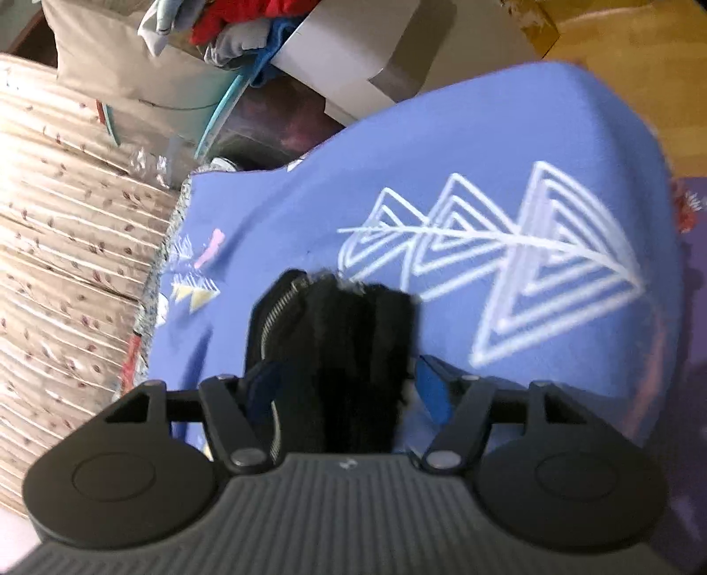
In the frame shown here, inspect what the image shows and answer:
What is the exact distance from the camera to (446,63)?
0.308m

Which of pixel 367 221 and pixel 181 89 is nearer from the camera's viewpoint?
pixel 367 221

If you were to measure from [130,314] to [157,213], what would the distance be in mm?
436

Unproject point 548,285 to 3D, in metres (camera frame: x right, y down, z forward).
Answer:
(0.088, 0.000, 0.125)

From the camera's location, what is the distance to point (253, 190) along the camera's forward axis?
1.758 feet

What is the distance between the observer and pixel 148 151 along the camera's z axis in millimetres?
1055

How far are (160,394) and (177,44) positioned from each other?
0.474 meters

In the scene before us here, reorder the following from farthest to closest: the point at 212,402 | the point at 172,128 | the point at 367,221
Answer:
1. the point at 172,128
2. the point at 367,221
3. the point at 212,402

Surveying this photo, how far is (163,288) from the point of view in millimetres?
659

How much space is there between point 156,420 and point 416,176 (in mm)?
211

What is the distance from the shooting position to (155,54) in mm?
330

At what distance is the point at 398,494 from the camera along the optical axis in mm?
47

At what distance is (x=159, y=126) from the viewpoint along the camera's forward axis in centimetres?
56.8

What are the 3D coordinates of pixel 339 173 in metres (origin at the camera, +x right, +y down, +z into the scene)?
(-0.006, -0.109, 0.315)

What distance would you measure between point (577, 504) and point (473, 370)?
106mm

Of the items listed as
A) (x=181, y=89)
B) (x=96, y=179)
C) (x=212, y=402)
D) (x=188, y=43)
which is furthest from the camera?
(x=96, y=179)

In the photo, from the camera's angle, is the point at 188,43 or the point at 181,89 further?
the point at 181,89

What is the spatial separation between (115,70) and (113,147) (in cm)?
83.1

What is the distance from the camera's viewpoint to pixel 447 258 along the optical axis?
0.576 feet

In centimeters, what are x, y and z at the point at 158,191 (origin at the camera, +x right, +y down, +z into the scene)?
(-75.2, -37.3, 114.3)

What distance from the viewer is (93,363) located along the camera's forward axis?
1.101m

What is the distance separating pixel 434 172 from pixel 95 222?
1347mm

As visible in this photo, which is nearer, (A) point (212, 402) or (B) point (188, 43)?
(A) point (212, 402)
